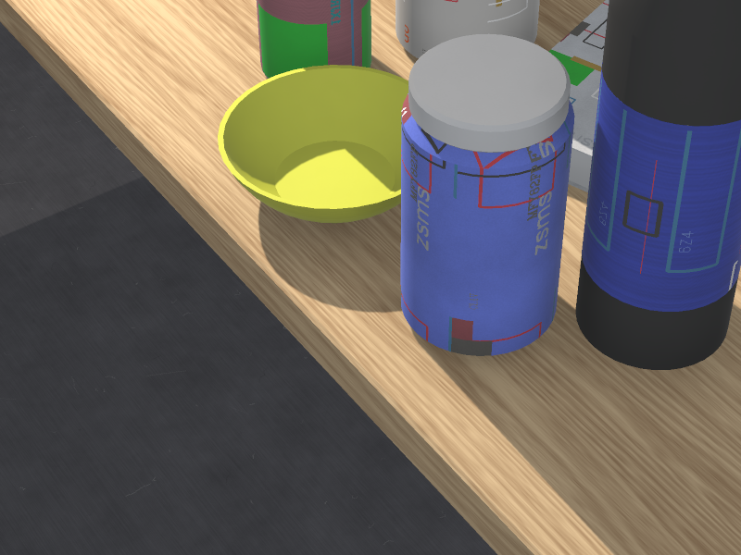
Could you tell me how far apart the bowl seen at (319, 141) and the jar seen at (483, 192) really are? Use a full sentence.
Going straight from the bowl seen at (319, 141) to the jar seen at (483, 192) covers 21.5 centimetres.

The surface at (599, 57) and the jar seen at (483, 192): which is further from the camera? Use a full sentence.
As for the surface at (599, 57) and the jar seen at (483, 192), the farther away is the surface at (599, 57).

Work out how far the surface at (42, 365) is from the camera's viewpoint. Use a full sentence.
The surface at (42, 365) appears at a camera distance of 178.0 centimetres.

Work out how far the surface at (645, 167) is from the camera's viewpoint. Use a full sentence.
The depth of the surface at (645, 167) is 71.1 centimetres.

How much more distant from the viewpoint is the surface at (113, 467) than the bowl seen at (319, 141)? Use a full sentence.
Seen from the camera, the surface at (113, 467) lies further off than the bowl seen at (319, 141) by about 75.9 centimetres.

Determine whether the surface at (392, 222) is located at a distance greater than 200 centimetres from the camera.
No

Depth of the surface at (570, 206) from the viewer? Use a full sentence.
From the viewpoint of this photo, the surface at (570, 206) is 87.9 centimetres away.

